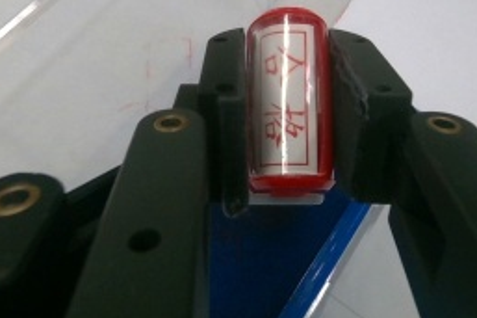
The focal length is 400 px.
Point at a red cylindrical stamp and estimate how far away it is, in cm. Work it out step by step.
Pixel: (288, 93)
Endpoints: (286, 8), (291, 195)
Size in pixels = √((291 − 286)² + (195 − 8)²) = 187 px
True size ≈ 4.8 cm
Distance from the camera = focal length × true size ÷ size in pixels = 400 × 4.8 ÷ 187 = 10.3 cm
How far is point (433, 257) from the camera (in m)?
0.070
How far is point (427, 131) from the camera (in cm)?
7.7
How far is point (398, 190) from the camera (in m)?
0.084
